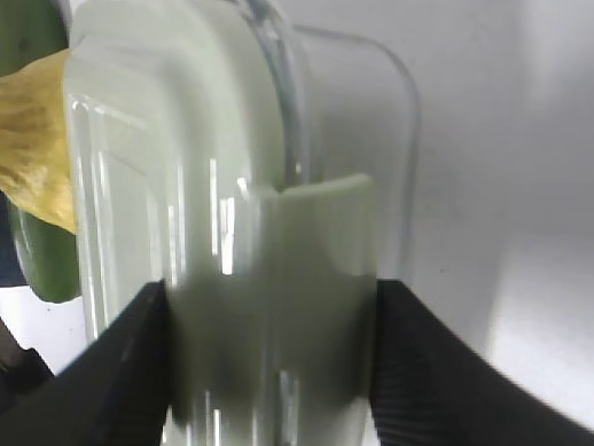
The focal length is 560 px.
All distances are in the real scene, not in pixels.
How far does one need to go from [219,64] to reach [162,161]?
0.073 ft

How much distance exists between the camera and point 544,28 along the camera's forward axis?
4.55 inches

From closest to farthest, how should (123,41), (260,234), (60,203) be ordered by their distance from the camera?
(260,234)
(123,41)
(60,203)

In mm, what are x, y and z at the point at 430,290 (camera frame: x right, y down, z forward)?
(35, 18, 152)

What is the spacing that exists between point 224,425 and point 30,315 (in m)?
0.472

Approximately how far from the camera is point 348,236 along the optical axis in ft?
0.310

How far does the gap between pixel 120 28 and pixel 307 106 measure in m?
0.050

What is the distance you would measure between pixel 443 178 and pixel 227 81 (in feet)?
0.235

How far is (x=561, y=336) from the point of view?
12.8 cm

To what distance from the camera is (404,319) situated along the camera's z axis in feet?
0.326

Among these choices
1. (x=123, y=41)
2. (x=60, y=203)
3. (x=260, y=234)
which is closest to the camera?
(x=260, y=234)

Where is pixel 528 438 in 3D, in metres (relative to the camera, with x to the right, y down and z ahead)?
(0.027, 0.025, 0.068)

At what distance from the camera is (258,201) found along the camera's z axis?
0.285ft

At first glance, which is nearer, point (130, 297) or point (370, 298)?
point (370, 298)

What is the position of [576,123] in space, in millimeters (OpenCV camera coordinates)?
(56, -20, 115)

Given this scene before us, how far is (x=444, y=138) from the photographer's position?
13.8 centimetres

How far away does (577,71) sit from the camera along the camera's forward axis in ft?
0.370

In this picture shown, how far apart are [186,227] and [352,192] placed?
3.0 centimetres

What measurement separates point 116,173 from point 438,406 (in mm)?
85

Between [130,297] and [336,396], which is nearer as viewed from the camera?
[336,396]

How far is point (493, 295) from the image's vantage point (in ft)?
0.453

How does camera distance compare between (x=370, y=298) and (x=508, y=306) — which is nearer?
(x=370, y=298)

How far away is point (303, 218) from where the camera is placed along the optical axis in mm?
89
